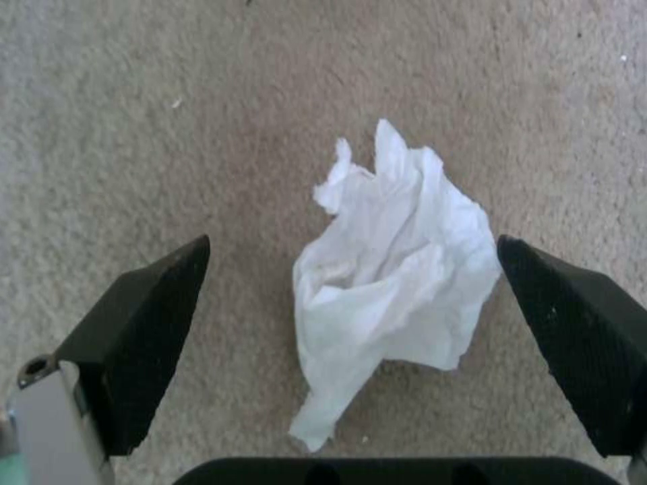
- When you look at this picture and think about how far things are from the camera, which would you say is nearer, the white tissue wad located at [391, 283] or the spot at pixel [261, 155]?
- Weighing the white tissue wad located at [391, 283] against the spot at pixel [261, 155] for camera distance, the nearer is the white tissue wad located at [391, 283].
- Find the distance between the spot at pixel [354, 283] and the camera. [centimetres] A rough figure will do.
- The camera sees the spot at pixel [354, 283] at a depth of 11 centimetres.
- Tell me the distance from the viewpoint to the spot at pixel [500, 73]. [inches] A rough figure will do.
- Relative to the camera, the spot at pixel [500, 73] sits at a depth of 5 inches.
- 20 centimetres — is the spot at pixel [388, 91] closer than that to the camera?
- Yes.
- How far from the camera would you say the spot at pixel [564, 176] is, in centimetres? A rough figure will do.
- The spot at pixel [564, 176] has a depth from the camera of 13 centimetres.
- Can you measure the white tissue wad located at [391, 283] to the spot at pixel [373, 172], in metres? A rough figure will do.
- The estimated distance from the spot at pixel [373, 172] to the white tissue wad located at [391, 283] is 0.04 metres.
